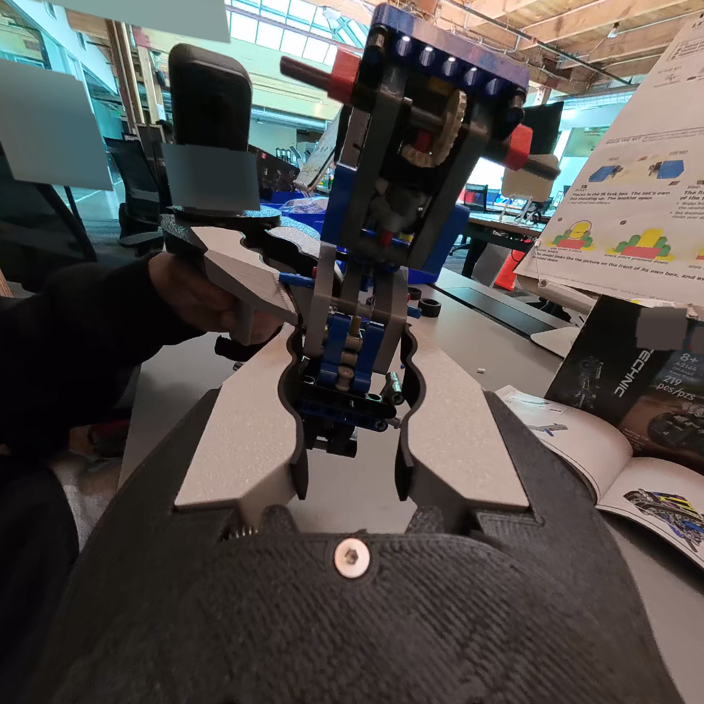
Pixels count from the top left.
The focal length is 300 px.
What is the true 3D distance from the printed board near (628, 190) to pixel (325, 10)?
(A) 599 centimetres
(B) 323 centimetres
(A) 599 centimetres
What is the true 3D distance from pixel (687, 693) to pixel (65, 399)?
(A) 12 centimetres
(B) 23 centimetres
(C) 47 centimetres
(C) 47 centimetres
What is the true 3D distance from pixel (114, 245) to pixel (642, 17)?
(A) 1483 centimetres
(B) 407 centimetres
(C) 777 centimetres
(C) 777 centimetres
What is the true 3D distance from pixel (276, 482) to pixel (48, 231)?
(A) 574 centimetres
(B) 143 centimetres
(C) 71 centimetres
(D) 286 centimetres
(B) 143 centimetres
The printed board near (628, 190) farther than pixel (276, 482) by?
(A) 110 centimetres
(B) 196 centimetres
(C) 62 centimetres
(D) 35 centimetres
(D) 35 centimetres
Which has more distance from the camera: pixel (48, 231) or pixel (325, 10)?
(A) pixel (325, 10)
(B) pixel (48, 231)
(A) pixel (325, 10)
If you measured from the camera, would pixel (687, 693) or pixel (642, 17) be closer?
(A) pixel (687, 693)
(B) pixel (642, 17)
(A) pixel (687, 693)
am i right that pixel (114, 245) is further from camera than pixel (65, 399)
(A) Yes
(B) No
(A) Yes
